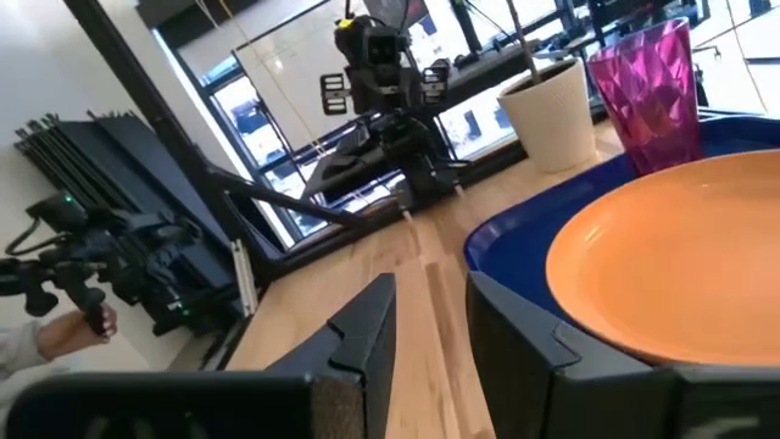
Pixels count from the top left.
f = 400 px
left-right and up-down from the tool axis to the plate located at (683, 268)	right: 219 millimetres / down: 92 millimetres
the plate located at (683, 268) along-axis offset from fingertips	186 millimetres
